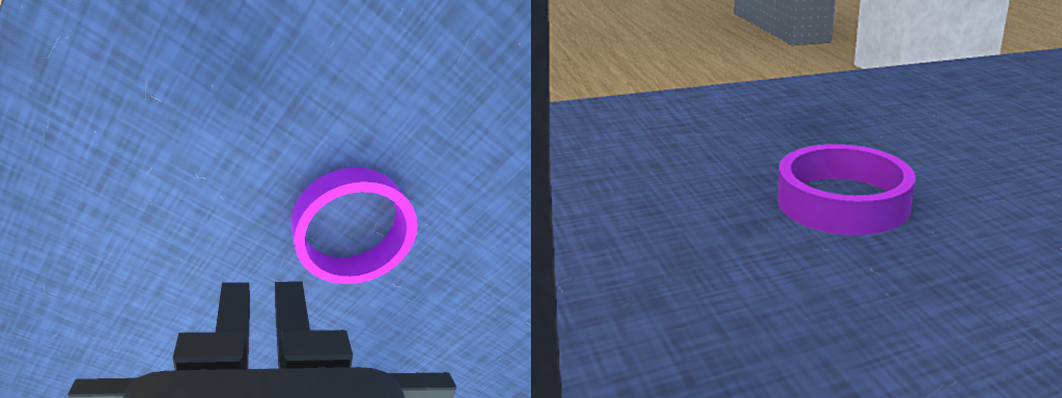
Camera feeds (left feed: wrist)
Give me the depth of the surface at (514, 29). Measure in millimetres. 230 mm
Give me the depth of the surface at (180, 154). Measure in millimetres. 260 mm
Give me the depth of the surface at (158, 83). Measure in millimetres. 236 mm
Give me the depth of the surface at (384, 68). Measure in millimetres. 238 mm
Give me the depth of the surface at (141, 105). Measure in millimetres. 242 mm
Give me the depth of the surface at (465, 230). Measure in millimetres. 303 mm
